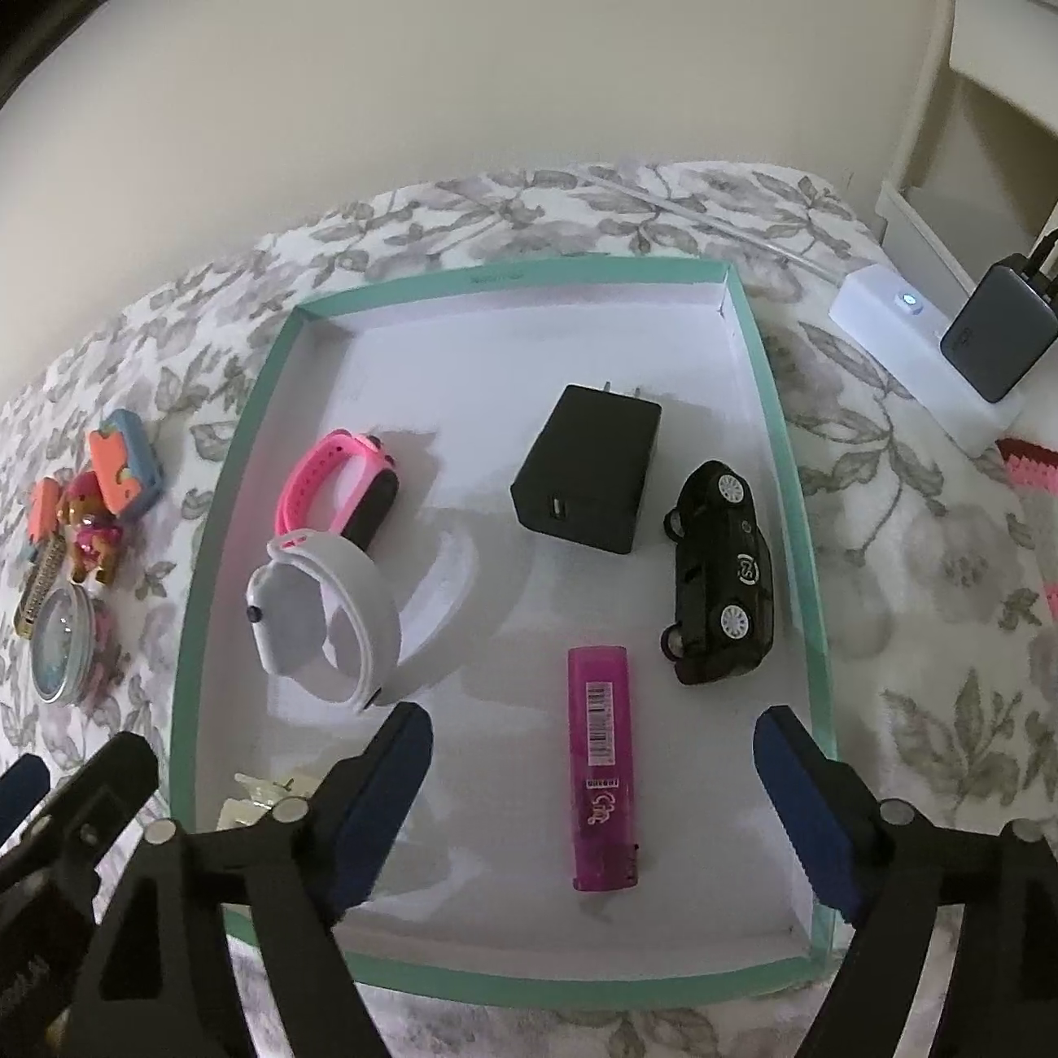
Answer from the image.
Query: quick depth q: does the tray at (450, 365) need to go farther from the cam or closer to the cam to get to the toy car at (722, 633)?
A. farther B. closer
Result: B
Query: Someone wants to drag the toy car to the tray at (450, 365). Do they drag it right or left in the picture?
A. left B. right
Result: A
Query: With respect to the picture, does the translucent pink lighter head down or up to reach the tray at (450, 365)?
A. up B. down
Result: A
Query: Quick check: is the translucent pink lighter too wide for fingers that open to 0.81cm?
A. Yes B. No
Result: A
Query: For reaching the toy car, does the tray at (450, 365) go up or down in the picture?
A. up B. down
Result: B
